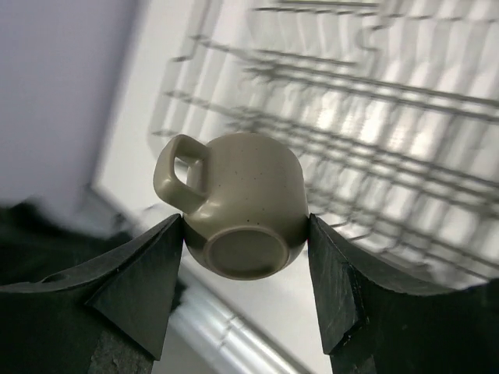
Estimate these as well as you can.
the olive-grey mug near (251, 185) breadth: 6.0 centimetres
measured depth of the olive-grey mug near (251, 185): 13.3 centimetres
